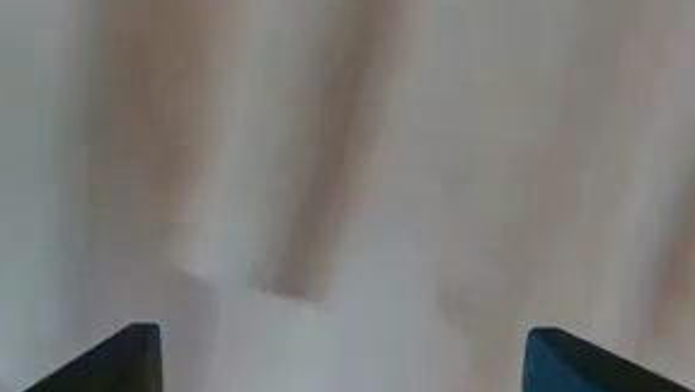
Pixel (296, 376) is how far from the camera? Answer: Approximately 23.4cm
Estimate how far pixel (606, 64) lies from pixel (330, 64) in the physical scene. Answer: Approximately 7.6cm
I want to know how far pixel (519, 61) is from the camera. Answer: Approximately 22.5cm
